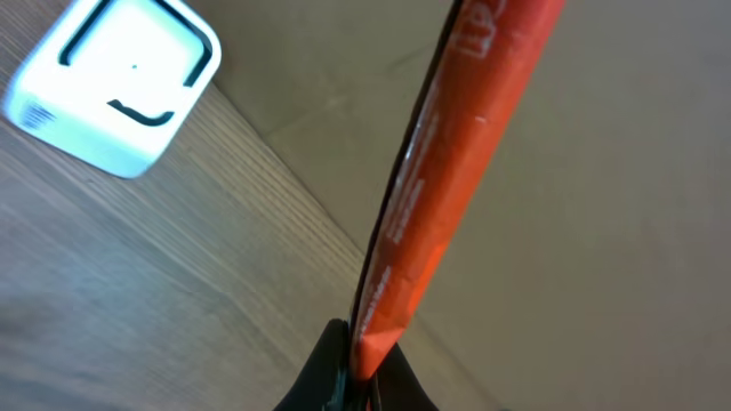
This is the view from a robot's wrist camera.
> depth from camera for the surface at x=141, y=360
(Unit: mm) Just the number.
283
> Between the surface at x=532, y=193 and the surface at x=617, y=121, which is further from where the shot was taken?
surface at x=532, y=193
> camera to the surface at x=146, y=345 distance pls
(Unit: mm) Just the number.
287
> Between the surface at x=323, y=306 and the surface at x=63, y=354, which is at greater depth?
surface at x=323, y=306
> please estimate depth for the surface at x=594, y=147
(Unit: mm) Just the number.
257
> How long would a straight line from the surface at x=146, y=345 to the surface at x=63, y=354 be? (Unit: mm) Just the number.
51
